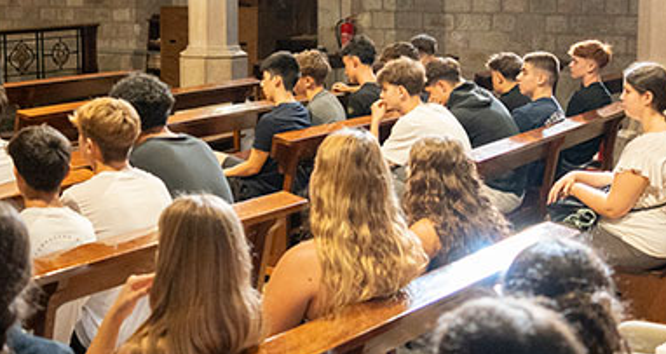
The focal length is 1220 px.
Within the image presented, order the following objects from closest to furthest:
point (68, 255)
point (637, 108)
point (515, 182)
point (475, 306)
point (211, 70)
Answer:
point (475, 306), point (68, 255), point (637, 108), point (515, 182), point (211, 70)

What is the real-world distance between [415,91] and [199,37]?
5262 mm

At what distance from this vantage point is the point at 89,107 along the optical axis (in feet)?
13.2

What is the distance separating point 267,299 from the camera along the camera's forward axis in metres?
3.33

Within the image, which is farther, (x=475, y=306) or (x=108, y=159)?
(x=108, y=159)

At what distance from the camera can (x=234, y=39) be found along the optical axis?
11.0 metres

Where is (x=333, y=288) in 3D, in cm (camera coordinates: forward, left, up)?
(319, 0, -29)

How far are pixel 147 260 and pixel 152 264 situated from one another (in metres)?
0.03

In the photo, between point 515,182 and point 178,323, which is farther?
point 515,182

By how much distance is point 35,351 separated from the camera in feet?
7.55

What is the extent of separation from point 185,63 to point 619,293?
657 centimetres

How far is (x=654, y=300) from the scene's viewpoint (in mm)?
5131

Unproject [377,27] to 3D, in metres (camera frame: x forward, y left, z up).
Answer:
(13.57, -0.48, 1.65)

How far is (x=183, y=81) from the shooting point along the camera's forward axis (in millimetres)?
11019

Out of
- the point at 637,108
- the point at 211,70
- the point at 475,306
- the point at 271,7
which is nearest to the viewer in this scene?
the point at 475,306

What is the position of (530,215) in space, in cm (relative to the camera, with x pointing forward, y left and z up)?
(647, -103, -20)

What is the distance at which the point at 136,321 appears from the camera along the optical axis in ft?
11.0

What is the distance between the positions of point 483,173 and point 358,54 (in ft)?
7.86

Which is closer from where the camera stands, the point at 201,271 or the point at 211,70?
the point at 201,271

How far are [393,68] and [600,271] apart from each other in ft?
12.7

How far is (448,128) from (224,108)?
1896mm

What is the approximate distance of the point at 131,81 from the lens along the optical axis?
4788 millimetres

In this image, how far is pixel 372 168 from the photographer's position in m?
3.27
